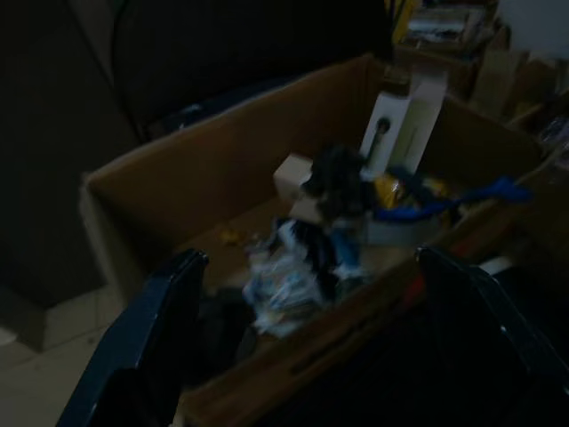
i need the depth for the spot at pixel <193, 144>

46.9 centimeters

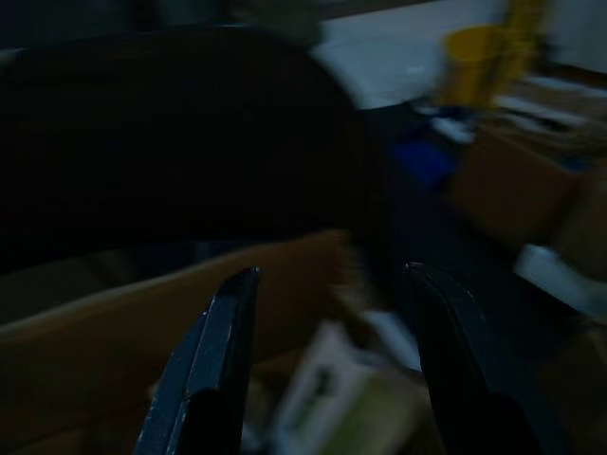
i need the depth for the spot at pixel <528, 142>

82.1 centimeters

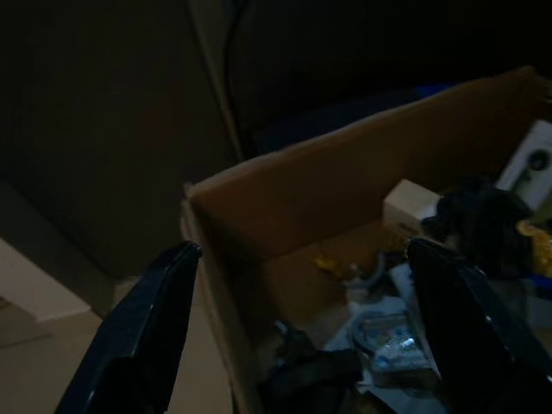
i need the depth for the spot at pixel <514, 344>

6.5 centimeters

